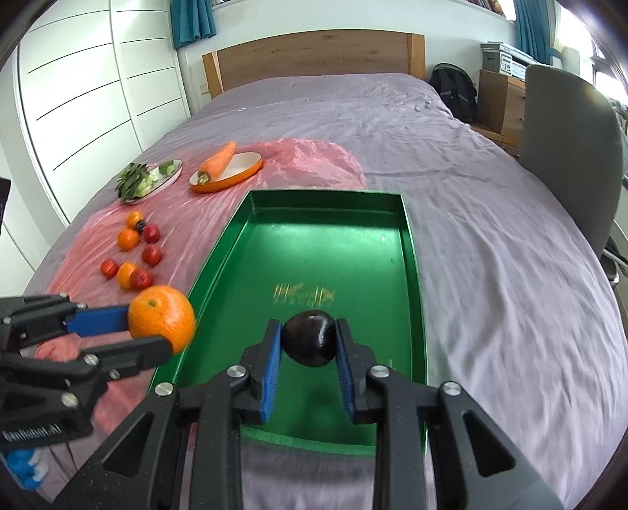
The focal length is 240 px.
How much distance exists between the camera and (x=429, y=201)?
1.102ft

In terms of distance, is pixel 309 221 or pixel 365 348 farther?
pixel 309 221

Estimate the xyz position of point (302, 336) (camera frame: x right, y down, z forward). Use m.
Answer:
(-0.002, 0.033, 0.105)

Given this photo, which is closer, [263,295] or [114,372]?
[114,372]

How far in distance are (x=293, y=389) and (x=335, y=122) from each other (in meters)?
0.748

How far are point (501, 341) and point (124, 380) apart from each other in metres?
0.380

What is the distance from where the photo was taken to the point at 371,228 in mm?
304

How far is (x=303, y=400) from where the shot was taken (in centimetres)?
17.3

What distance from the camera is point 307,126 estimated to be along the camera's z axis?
66.9cm

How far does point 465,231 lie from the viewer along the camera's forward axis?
10.96 inches

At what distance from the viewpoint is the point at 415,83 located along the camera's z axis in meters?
0.988

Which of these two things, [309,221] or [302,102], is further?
[302,102]

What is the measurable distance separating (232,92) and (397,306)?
157.0 cm

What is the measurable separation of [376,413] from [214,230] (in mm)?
321

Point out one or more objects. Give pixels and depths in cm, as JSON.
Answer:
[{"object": "dark plum", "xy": [309, 342], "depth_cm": 10.3}]

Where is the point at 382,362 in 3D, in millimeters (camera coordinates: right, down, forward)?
(65, 85, 188)

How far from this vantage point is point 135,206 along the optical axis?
481 millimetres

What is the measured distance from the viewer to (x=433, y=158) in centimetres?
45.1
